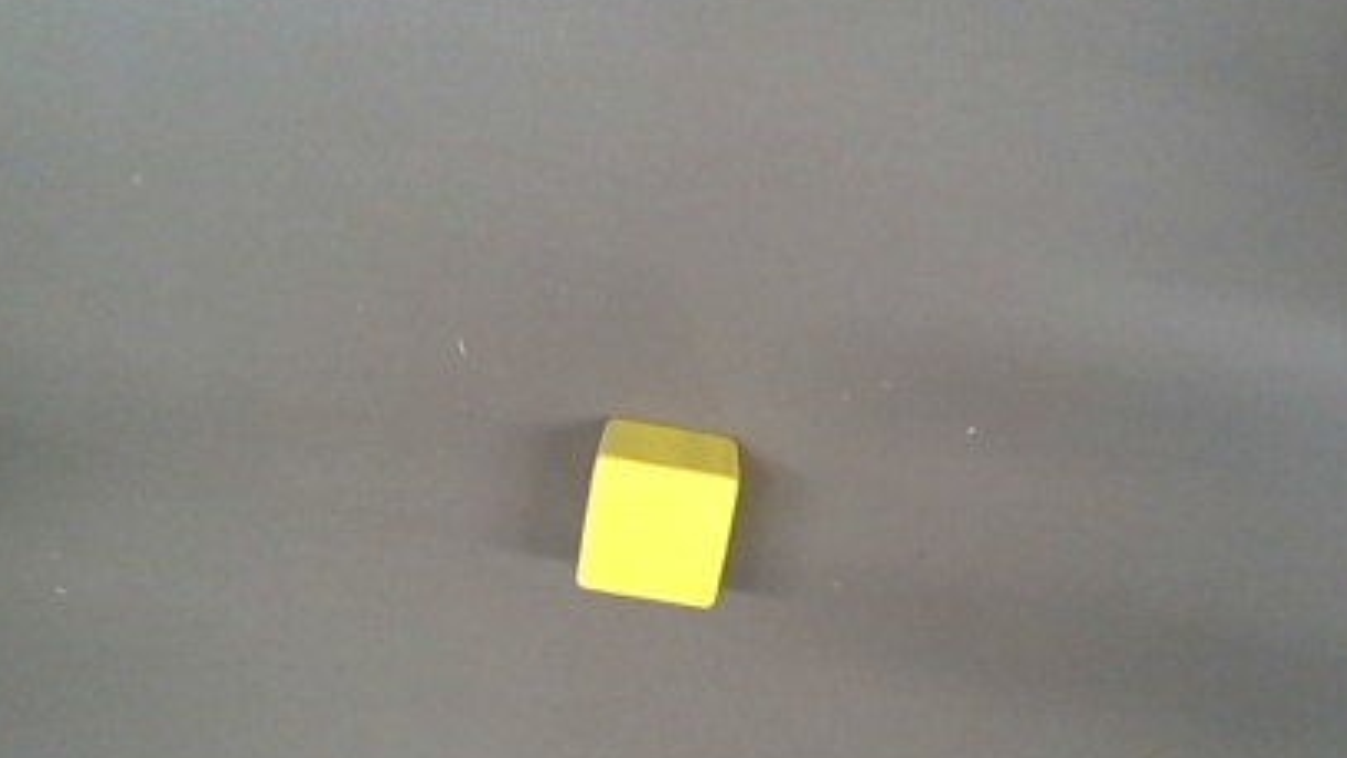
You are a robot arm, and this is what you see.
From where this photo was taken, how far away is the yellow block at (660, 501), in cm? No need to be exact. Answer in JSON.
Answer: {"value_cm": 44}
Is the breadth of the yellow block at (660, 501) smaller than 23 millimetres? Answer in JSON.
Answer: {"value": false}
